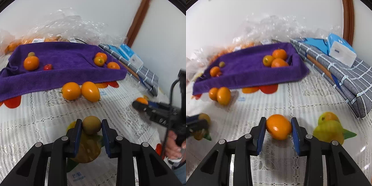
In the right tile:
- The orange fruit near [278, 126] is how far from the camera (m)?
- 0.10 m.
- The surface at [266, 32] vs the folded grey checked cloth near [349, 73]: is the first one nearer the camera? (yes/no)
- No.
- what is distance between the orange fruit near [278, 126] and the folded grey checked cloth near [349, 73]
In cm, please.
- 22 cm.
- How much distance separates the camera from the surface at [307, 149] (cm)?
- 6 cm.
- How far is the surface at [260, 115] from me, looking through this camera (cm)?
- 14 cm.
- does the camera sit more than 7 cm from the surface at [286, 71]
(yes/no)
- Yes.
